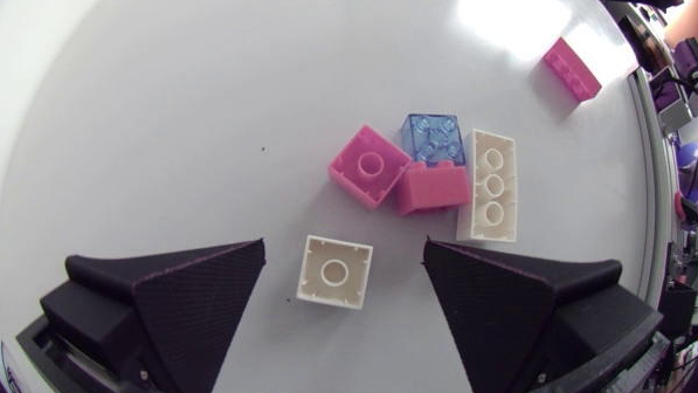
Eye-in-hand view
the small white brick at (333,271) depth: 13 centimeters
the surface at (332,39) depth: 17 centimeters
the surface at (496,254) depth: 7 centimeters
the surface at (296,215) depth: 15 centimeters
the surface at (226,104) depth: 16 centimeters
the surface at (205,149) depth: 15 centimeters
